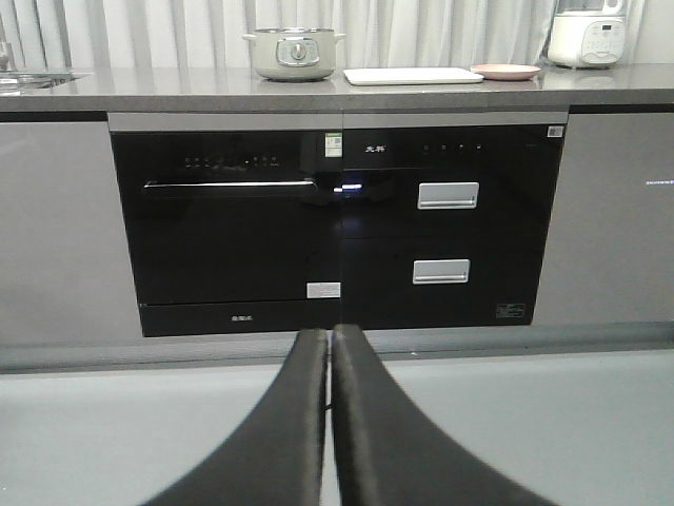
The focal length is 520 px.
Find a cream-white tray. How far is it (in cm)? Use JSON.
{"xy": [413, 76], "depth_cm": 152.2}
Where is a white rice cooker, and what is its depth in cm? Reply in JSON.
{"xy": [586, 37], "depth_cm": 167.4}
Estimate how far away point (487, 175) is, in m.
1.415
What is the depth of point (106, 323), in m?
1.532
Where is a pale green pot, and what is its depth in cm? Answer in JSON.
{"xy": [295, 50], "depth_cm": 142.4}
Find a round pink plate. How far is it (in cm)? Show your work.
Position in the image: (504, 72)
Opposite edges: (473, 72), (537, 72)
Span in the image = 537 − 473 = 64 px
Real span ≈ 17.4 cm
Distance from the camera = focal length × real span ÷ span in the image = 520 × 17.4 ÷ 64 = 141.4 cm
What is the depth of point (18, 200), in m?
1.363
